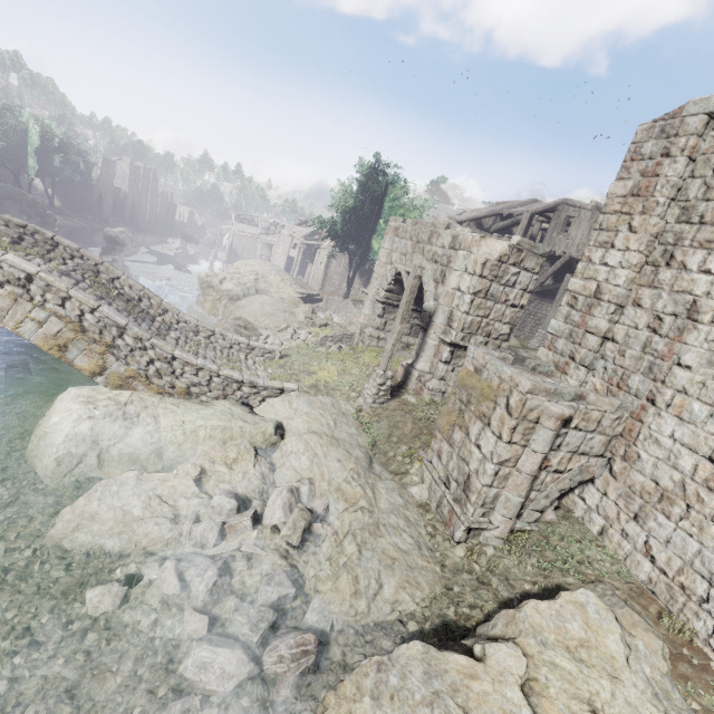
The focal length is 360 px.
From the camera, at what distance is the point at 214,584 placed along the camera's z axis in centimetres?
603

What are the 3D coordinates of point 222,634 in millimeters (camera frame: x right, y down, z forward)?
(-2127, 4386, 5648)

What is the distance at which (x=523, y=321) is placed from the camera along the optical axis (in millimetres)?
24312

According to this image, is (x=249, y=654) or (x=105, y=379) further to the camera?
(x=105, y=379)

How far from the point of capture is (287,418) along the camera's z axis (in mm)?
10930

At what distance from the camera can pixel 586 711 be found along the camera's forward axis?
3.60 m

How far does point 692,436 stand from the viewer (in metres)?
6.21

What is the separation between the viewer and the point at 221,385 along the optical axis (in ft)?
37.8

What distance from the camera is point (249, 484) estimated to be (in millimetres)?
8500

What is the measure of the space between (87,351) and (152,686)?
8.18 meters

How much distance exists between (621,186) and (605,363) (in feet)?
12.5

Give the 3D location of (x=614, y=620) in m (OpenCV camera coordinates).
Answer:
(2.94, 3.02, 4.08)

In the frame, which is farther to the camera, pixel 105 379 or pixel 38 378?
pixel 38 378

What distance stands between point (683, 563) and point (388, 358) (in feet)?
26.4

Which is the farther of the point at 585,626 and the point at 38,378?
the point at 38,378

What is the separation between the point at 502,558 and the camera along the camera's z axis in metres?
7.03

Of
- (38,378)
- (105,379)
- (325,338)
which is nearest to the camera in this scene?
(105,379)

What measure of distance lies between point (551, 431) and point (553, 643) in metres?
3.41

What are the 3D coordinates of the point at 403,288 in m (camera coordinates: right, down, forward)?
(2.18, -3.23, 16.78)

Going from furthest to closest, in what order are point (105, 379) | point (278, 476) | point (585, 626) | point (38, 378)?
point (38, 378) > point (105, 379) > point (278, 476) > point (585, 626)

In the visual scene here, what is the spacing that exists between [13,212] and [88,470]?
47.1 meters

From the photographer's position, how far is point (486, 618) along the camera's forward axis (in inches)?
237

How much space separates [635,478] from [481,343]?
21.2ft
